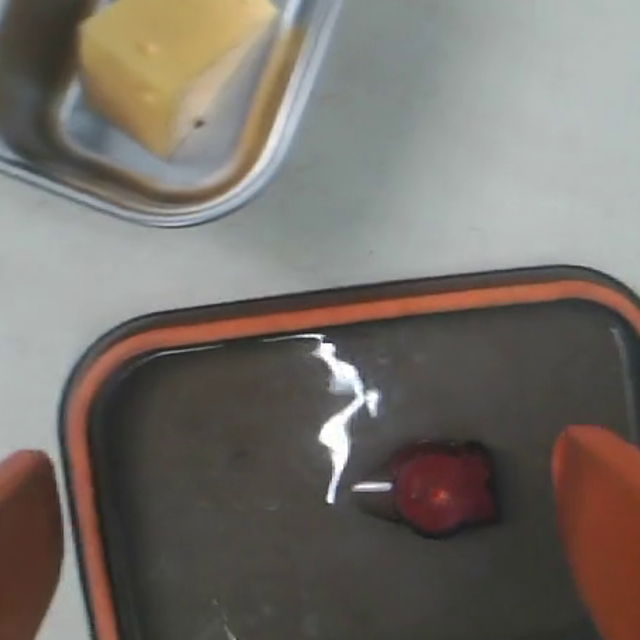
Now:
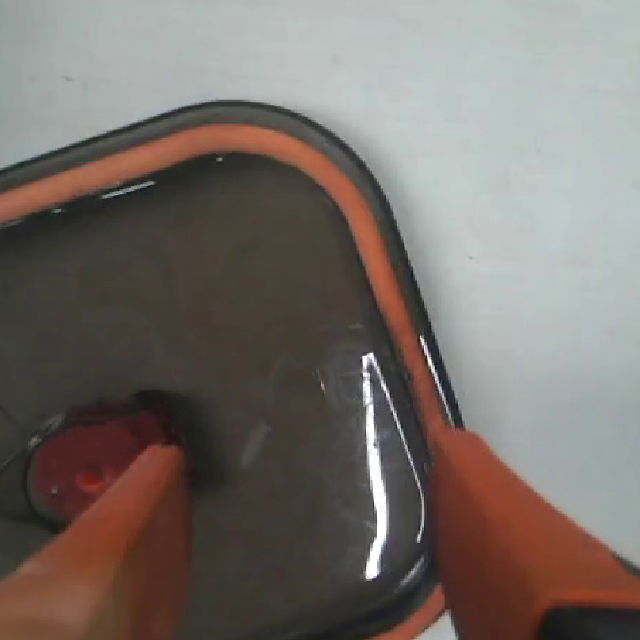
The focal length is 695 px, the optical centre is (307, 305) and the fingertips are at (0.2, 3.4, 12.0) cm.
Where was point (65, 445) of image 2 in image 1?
[425, 466]
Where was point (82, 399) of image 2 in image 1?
[429, 439]
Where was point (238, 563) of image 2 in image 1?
[501, 581]
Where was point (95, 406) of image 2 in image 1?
[439, 445]
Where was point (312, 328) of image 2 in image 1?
[596, 423]
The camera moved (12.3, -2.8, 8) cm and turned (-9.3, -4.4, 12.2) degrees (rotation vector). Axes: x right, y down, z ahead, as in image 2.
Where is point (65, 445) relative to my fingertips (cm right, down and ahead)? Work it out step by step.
Match in image 1: (425, 466)
Lens distortion: small
With the camera's turn undone = (425, 466) rotated by (9.3, 4.4, -12.2) degrees = (497, 319)
Parallax in x = 497 − 65 = 432 px
Pixels from centre = 497 − 307 = 190 px
Depth = (focal length × move right − pixels from centre × move ahead) / parallax = (695 × 12.3 − 190 × 8) / 432 = (8548.5 − 1520) / 432 = 7028.5 / 432 = 16.3 cm
Right of the camera = (x − centre x) × depth / focal length = (65 − 307) × 16.3 / 695 = -5.7 cm
Down from the camera = (y − centre y) × depth / focal length = (445 − 305) × 16.3 / 695 = 3.3 cm
Offset = (right, down, depth) − fingertips = (-5.7, 3.3, 16.3) − (0.2, 3.4, 12.0) = (-5.9, -0.1, 4.3) cm
Between the fingers? no
